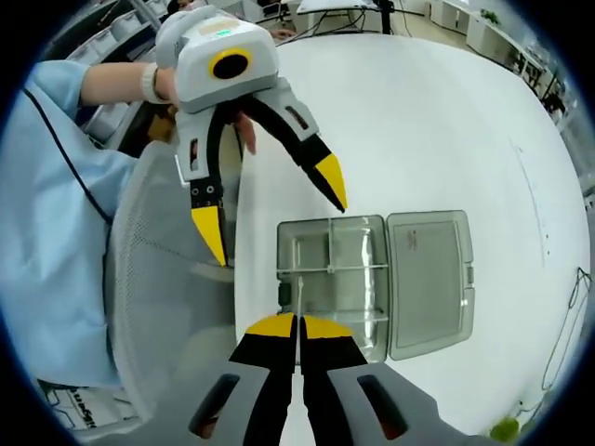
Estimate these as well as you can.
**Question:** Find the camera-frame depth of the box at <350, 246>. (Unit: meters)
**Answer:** Around 0.234 m.

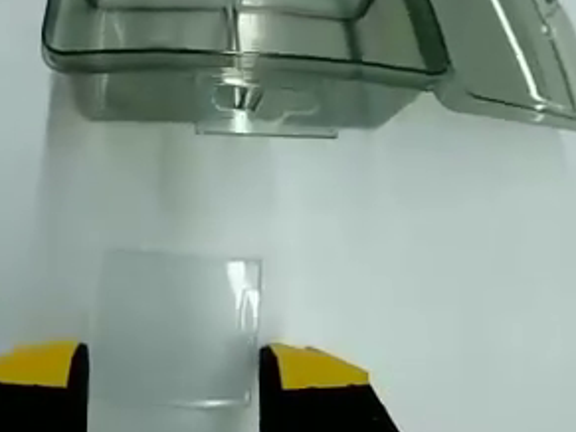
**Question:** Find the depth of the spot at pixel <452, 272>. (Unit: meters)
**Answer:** Around 0.155 m.

